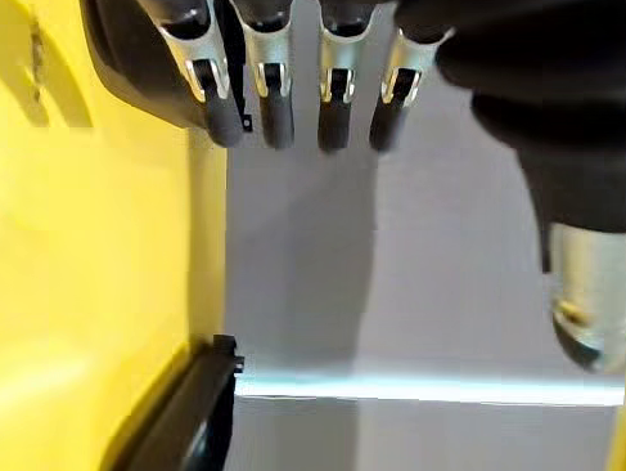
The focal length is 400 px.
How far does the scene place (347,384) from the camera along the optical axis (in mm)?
847

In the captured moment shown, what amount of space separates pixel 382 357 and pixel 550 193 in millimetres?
801

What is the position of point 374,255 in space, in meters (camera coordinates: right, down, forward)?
(0.124, 0.040, 0.805)

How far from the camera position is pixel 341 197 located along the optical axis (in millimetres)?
789

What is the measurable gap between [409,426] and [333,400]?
6.58 inches

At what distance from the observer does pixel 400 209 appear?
0.79m

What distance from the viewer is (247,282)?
826 millimetres

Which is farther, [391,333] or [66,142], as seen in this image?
[391,333]

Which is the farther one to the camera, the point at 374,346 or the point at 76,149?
the point at 374,346

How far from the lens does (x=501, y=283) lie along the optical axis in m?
0.80

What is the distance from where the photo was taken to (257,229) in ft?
2.65

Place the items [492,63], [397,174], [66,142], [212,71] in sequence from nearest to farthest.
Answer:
[492,63] → [212,71] → [66,142] → [397,174]

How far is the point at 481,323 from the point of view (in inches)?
32.01

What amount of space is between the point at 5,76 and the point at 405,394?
2.824ft

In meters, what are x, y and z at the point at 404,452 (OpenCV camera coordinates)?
(0.193, 0.459, 0.857)

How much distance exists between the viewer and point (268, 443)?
2.836 feet

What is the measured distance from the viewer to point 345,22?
0.432 feet

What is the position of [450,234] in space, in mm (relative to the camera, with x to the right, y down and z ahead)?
(269, -2, 790)

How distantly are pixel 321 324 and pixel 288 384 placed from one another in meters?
0.15

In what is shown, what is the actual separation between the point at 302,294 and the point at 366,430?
0.32 metres

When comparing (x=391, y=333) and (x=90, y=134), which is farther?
(x=391, y=333)

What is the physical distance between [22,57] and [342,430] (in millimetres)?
875

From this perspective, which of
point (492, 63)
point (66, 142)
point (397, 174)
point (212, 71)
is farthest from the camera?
point (397, 174)
